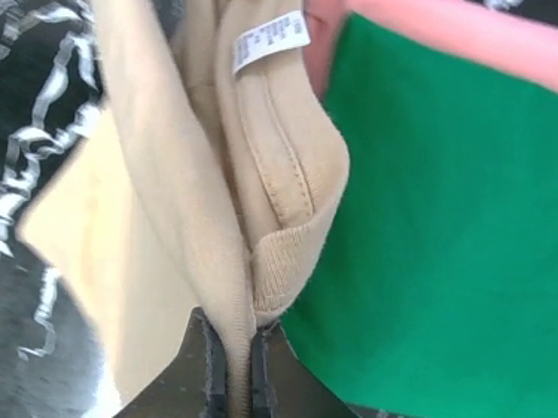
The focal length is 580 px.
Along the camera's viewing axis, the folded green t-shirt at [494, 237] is 30.8 cm out.
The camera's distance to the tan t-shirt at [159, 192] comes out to 14.1 cm.
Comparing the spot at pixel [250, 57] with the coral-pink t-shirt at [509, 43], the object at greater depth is the coral-pink t-shirt at [509, 43].
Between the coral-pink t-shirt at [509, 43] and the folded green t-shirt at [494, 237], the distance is 11.4 cm.
